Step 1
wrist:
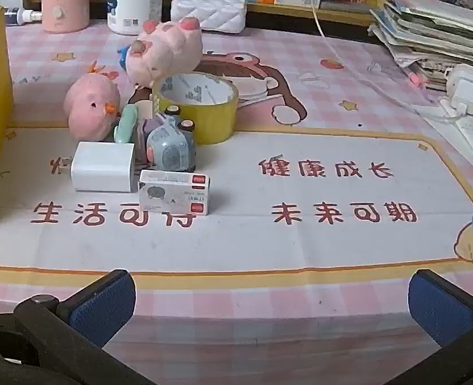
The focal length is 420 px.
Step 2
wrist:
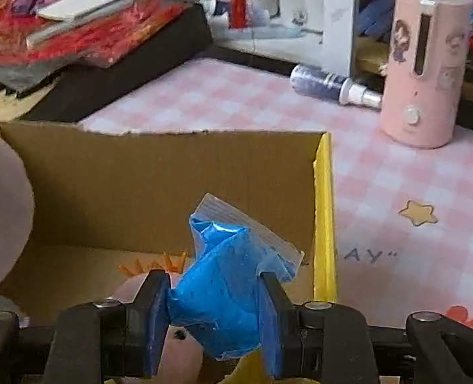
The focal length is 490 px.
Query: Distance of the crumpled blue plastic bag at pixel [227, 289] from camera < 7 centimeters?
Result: no
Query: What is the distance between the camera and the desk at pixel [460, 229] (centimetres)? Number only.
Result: 40.1
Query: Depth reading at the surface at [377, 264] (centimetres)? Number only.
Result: 37.4
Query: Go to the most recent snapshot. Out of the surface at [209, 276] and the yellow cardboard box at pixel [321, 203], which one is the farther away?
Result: yellow cardboard box at pixel [321, 203]
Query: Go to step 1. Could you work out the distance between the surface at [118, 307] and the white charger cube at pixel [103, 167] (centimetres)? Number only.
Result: 23.2
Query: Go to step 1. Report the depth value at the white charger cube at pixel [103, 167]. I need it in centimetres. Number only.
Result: 33.1
